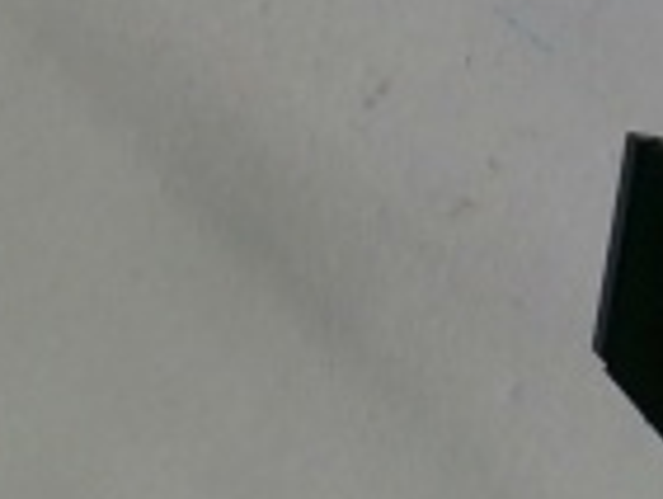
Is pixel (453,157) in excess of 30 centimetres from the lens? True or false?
False

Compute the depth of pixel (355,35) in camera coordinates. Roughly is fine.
Roughly 21 centimetres

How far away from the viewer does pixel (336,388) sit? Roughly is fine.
Roughly 22 centimetres

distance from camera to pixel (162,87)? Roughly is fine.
Roughly 20 centimetres

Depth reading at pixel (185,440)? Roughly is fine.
Roughly 21 centimetres

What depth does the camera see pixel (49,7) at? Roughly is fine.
Roughly 20 centimetres

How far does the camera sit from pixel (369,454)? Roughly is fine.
Roughly 22 centimetres

